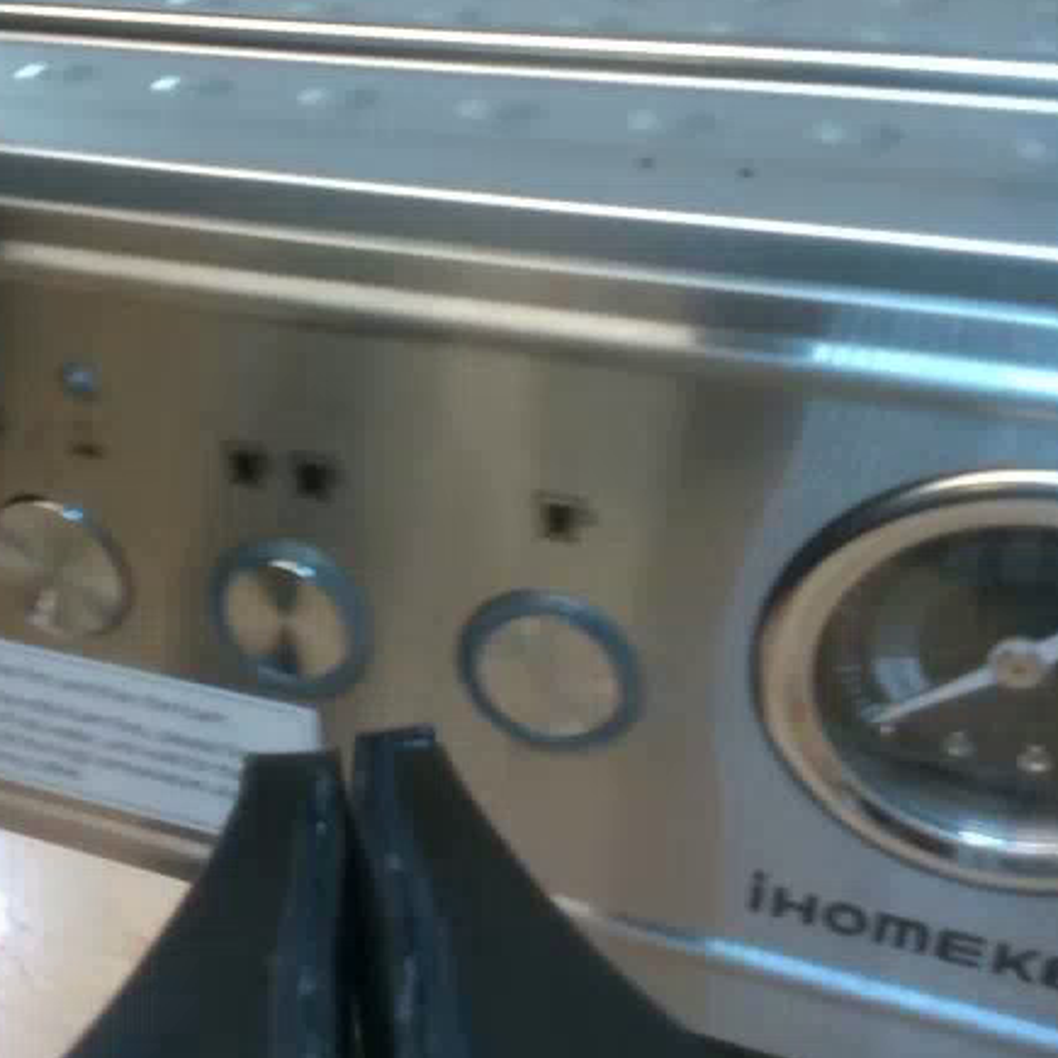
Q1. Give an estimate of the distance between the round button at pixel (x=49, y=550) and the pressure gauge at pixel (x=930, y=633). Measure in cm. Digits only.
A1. 9

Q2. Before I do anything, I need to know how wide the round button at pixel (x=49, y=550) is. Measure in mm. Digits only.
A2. 19

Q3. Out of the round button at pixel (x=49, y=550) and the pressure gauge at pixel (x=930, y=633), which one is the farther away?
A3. round button

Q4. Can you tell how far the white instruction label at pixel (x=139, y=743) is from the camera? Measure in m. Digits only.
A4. 0.18

